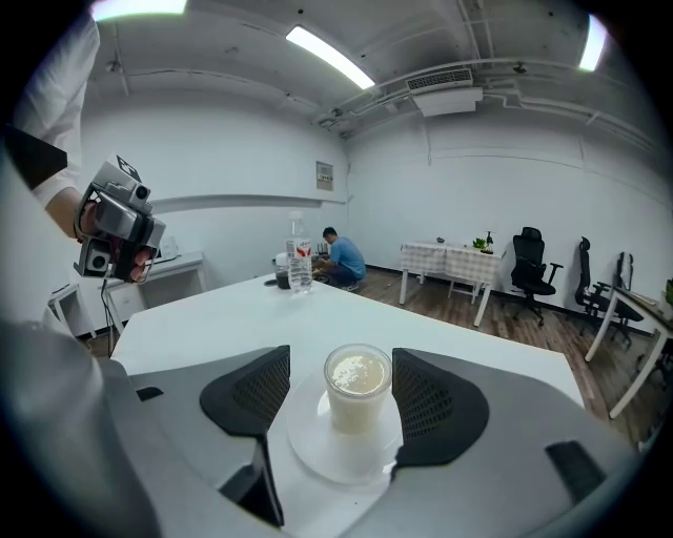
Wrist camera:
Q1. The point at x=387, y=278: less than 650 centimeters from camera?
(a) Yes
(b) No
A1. a

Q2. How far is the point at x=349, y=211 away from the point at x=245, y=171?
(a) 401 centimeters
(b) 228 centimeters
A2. b

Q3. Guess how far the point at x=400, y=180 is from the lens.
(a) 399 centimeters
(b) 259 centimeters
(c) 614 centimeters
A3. b

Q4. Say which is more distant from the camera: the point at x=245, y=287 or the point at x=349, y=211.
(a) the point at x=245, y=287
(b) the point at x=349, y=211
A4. b

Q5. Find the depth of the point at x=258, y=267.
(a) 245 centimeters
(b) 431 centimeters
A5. a

